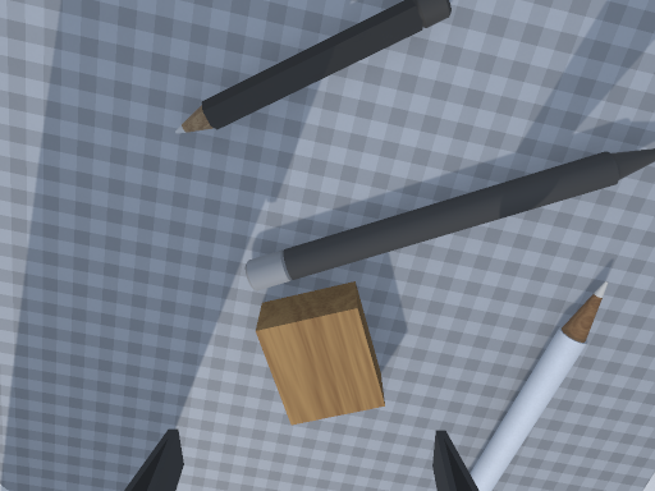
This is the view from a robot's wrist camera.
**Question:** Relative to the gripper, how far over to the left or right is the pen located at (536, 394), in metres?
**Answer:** For the pen located at (536, 394): 0.083 metres to the right.

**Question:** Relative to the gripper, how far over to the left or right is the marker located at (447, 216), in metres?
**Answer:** For the marker located at (447, 216): 0.043 metres to the right.

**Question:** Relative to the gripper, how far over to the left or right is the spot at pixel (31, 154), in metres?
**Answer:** For the spot at pixel (31, 154): 0.092 metres to the left.

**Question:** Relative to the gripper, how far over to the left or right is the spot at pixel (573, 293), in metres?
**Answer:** For the spot at pixel (573, 293): 0.094 metres to the right.

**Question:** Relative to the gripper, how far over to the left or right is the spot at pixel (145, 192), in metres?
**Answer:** For the spot at pixel (145, 192): 0.056 metres to the left.

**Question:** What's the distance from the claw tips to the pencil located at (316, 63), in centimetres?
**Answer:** 11.0 centimetres away.

